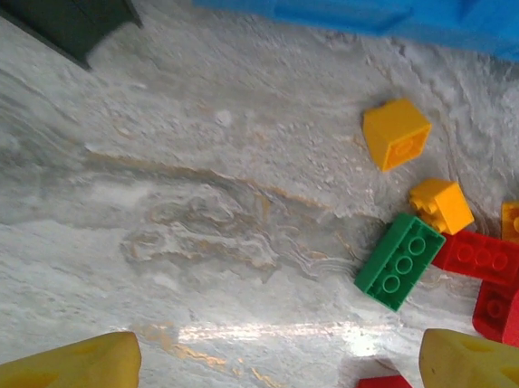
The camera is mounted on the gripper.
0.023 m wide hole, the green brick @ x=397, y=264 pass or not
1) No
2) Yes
1) No
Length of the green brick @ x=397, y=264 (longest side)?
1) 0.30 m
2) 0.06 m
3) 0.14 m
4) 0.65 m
2) 0.06 m
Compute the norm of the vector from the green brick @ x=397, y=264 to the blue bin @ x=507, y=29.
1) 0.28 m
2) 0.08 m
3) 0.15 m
3) 0.15 m
